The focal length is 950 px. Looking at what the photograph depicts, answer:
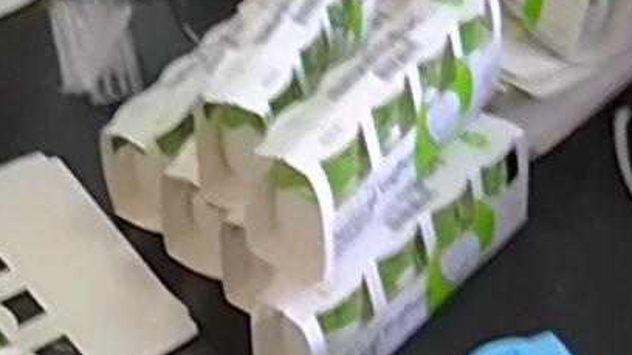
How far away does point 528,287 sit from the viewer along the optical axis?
769 mm

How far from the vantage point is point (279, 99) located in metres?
0.654

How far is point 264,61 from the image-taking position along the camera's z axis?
67.4 cm

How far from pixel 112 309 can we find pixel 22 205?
156 mm

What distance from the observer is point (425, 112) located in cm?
69.3

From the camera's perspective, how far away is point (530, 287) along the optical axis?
76.8 cm

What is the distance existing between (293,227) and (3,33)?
1.844 ft

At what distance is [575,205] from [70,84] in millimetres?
505

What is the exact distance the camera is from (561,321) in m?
0.748

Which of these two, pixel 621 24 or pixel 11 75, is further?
pixel 11 75

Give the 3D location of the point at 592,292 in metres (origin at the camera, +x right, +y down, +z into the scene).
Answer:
(0.220, 0.091, 0.767)

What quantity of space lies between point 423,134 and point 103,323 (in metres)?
0.290

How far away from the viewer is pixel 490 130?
2.501 feet

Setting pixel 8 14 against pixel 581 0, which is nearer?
pixel 581 0

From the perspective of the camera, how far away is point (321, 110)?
2.071ft

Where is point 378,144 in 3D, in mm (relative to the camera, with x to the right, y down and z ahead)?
(43, -22, 648)

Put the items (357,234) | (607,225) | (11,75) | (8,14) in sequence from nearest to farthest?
(357,234) → (607,225) → (11,75) → (8,14)

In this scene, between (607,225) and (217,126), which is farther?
(607,225)

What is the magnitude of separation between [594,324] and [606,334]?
0.011m

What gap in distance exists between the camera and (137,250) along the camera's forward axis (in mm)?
801

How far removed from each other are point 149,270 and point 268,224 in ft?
0.554

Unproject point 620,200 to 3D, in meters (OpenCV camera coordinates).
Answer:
(0.267, 0.020, 0.843)

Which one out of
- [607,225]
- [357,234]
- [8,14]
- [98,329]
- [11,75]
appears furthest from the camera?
[8,14]
